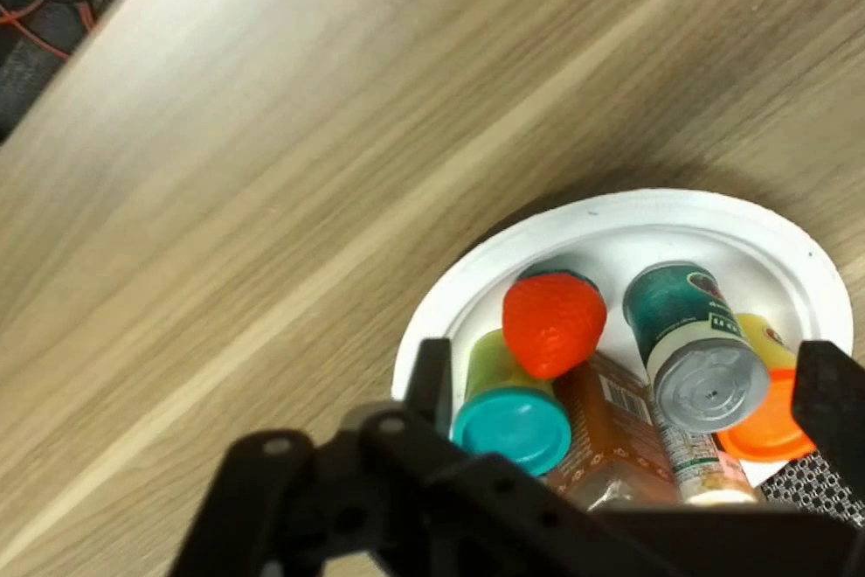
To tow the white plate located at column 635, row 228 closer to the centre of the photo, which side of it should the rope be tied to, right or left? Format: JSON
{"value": "left"}
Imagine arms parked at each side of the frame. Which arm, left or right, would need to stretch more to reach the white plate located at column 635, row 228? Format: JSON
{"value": "left"}
